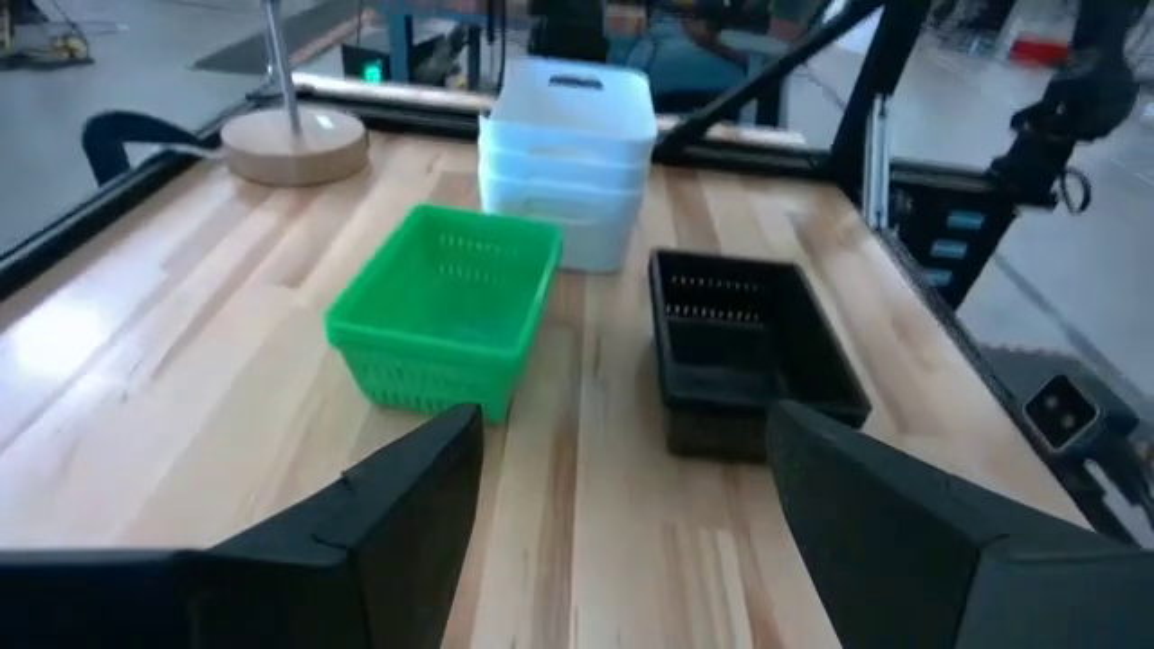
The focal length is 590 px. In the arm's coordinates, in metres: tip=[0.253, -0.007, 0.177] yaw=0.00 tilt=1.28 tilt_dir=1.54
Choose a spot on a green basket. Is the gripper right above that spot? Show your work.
Green basket: at (435, 316)
Going straight down, the gripper lands: below the image
Gap right in the image ≈ -0.102 m
Gap up in the image ≈ 0.285 m
Image right, in the arm's axes = (cos(yaw), sin(yaw)) = (cos(0.00), sin(0.00)) = (1.000, 0.000)
Image up, in the arm's axes = (-sin(yaw), cos(yaw)) = (0.000, 1.000)
Move = gap right × image right + gap up × image up = -0.102 × (1.000, 0.000) + 0.285 × (0.000, 1.000) = (-0.102, 0.285) m
Goal = tip + move = (0.253, -0.007) + (-0.102, 0.285) = (0.151, 0.278) m
Distance to move = √((-0.102)² + 0.285²) = 0.303 m
Lined up (within 0.02 m)? 0.303 ≥ 0.02, so no
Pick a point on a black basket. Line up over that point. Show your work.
Black basket: at (751, 352)
Going straight down, the gripper lands: below the image
Gap right in the image ≈ 0.140 m
Gap up in the image ≈ 0.272 m
Image right, in the arm's axes = (cos(yaw), sin(yaw)) = (cos(0.00), sin(0.00)) = (1.000, 0.000)
Image up, in the arm's axes = (-sin(yaw), cos(yaw)) = (0.000, 1.000)
Move = gap right × image right + gap up × image up = 0.140 × (1.000, 0.000) + 0.272 × (0.000, 1.000) = (0.140, 0.272) m
Goal = tip + move = (0.253, -0.007) + (0.140, 0.272) = (0.393, 0.265) m
Distance to move = √(0.140² + 0.272²) = 0.306 m
Lined up before the move (within 0.02 m)? 0.306 ≥ 0.02, so no
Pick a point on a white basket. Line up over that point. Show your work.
White basket: at (595, 215)
Going straight down, the gripper lands: below the image
Gap right in the image ≈ 0.014 m
Gap up in the image ≈ 0.361 m
Image right, in the arm's axes = (cos(yaw), sin(yaw)) = (cos(0.00), sin(0.00)) = (1.000, 0.000)
Image up, in the arm's axes = (-sin(yaw), cos(yaw)) = (0.000, 1.000)
Move = gap right × image right + gap up × image up = 0.014 × (1.000, 0.000) + 0.361 × (0.000, 1.000) = (0.014, 0.361) m
Goal = tip + move = (0.253, -0.007) + (0.014, 0.361) = (0.267, 0.354) m
Distance to move = √(0.014² + 0.361²) = 0.361 m
Lined up before the move (within 0.02 m)? 0.361 ≥ 0.02, so no
